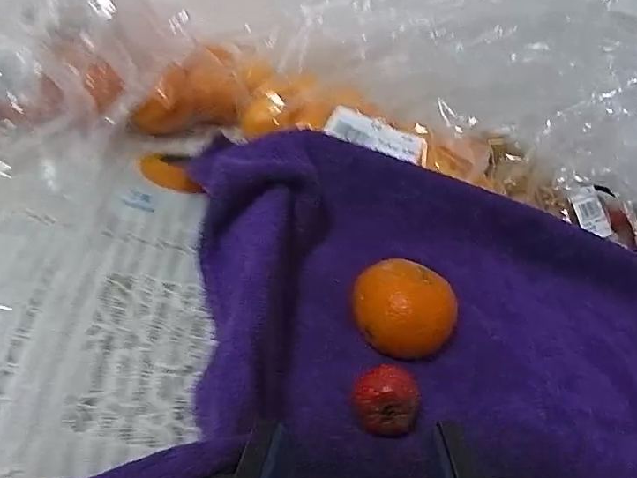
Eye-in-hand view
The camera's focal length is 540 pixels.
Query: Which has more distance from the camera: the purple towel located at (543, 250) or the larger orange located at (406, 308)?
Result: the purple towel
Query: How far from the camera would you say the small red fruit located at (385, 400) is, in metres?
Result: around 0.18 m
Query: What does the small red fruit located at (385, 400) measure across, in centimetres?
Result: around 2 cm
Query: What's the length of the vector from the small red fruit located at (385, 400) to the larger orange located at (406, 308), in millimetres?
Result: around 41 mm
